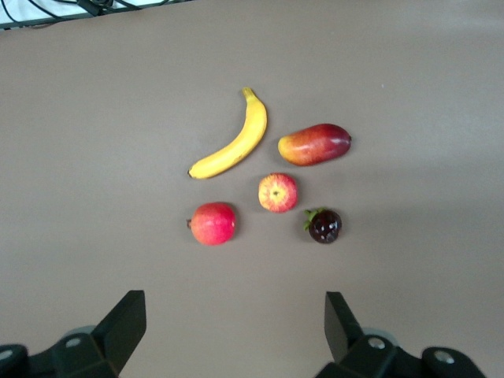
### How far is the banana displaced sideways from the gripper fingers in cm?
The side-to-side move that centers the gripper on the banana is 3.6 centimeters left.

### In the photo, does the apple located at 277,187 appear to the left of the hand? True or false?
false

### Robot self-check: advance 20 centimeters in gripper direction; still short of the banana? True or false?
true

### Need the vertical delta between the gripper's pointing axis and the banana in tool coordinates. Give it in cm.
Looking through the wrist camera, the vertical separation between the gripper's forward line and the banana is 9.1 centimeters up.

### How far above or below the gripper's pointing line is the apple located at 277,187 in the wrist camera image in cm?
In the gripper's frame, the apple located at 277,187 sits relative to its pointing line, up or down, at 4.1 centimeters up.

### How far is the apple located at 277,187 in front of your fingers, counting only the direction they point in cm?
The axial distance from the jaws to the apple located at 277,187 is 34.9 centimeters.

